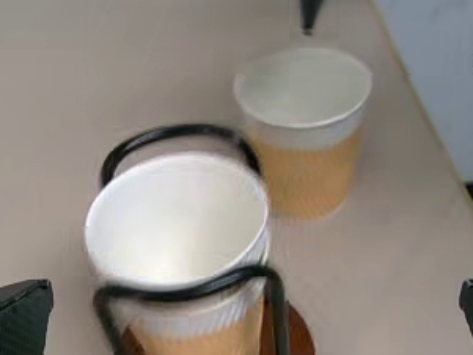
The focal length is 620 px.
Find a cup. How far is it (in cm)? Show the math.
Position in the image: (302, 98)
Opposite edges: (292, 49), (340, 205)
Span in pixels = sqrt((340 - 292)^2 + (205 - 49)^2) = 163 px
True span: about 9.5 cm
Distance = focal length * true span / span in pixels = 620 * 9.5 / 163 = 36.1 cm
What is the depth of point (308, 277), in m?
0.353
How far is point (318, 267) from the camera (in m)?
0.356
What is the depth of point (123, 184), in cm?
26.2
